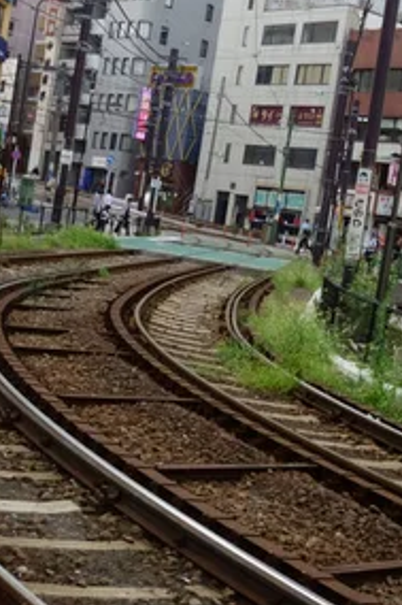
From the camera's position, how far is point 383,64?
28568 millimetres

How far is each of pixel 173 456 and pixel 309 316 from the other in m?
9.75

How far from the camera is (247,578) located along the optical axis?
19.9 ft

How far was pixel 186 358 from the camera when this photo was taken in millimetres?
14868

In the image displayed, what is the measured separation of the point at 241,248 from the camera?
55665 millimetres

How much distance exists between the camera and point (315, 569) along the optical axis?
623cm

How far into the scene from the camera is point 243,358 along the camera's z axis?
1483cm

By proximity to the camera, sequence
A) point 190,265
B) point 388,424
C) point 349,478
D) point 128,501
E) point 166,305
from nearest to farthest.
point 128,501
point 349,478
point 388,424
point 166,305
point 190,265

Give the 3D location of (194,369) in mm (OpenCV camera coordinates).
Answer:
(-73, 767, 13991)

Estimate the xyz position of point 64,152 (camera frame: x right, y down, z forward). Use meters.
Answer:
(-4.51, -4.94, 41.13)

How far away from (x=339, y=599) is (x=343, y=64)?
76972 mm

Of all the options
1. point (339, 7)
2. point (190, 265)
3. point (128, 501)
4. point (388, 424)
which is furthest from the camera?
point (339, 7)

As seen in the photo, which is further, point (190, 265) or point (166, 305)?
point (190, 265)

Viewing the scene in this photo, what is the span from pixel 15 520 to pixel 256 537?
1368 millimetres

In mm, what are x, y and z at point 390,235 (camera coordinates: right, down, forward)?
(3220, -1133, 20939)

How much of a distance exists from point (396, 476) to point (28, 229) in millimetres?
26172

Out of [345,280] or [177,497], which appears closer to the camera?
[177,497]

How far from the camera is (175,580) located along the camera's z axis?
6210 millimetres

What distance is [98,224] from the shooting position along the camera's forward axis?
4459 centimetres

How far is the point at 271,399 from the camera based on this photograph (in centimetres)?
1289

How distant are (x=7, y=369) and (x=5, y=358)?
338 mm

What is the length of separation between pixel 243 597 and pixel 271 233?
67160 mm

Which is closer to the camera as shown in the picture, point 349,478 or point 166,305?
point 349,478
